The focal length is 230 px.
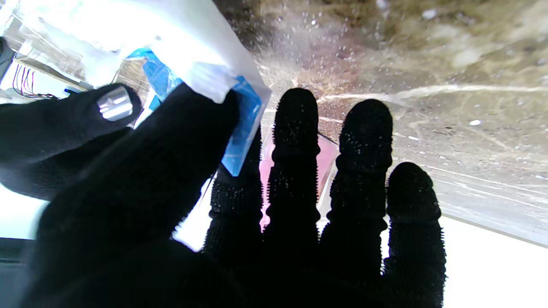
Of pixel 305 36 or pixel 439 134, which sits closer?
pixel 305 36

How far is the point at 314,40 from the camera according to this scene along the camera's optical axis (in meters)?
0.091

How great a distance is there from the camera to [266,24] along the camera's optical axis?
0.305 feet

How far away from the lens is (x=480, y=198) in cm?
22.7

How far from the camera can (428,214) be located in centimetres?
10.2

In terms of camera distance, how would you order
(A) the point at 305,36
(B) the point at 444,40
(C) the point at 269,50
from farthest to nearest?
(C) the point at 269,50 → (A) the point at 305,36 → (B) the point at 444,40

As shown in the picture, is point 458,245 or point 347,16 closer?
point 347,16

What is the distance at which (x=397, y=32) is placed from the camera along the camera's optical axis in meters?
0.072

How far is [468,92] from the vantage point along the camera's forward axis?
3.37 inches

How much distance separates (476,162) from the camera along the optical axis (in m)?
0.145

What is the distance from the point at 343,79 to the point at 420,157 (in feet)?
0.347

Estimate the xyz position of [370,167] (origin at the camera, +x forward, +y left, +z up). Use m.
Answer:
(0.092, -0.037, -0.004)

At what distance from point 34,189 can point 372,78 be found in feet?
0.635

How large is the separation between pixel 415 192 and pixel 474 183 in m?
0.129

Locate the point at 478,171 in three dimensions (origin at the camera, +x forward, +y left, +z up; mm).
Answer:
(159, -138, -10)

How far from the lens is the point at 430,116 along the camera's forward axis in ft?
0.371

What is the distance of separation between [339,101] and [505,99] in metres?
0.071
